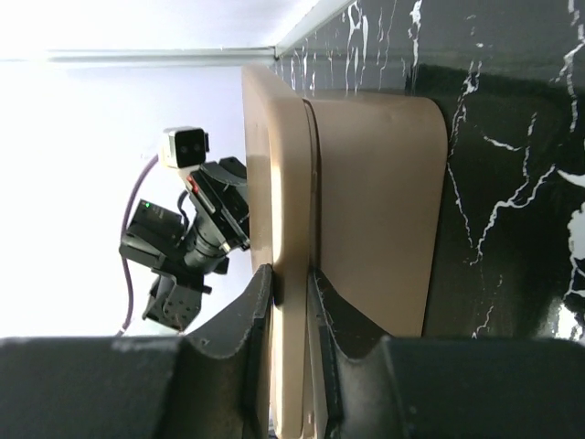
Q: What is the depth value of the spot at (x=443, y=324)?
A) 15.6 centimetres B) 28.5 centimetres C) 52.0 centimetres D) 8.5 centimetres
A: A
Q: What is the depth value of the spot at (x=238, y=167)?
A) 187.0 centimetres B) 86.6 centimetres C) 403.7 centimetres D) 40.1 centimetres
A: D
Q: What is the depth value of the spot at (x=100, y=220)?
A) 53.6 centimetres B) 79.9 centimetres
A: B
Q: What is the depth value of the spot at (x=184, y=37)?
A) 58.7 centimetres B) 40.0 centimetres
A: A
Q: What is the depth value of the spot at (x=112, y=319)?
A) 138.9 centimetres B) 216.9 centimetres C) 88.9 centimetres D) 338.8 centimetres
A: C
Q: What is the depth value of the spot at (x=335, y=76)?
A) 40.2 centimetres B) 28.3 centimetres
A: B
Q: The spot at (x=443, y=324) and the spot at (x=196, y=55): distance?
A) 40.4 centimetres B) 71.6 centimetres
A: B
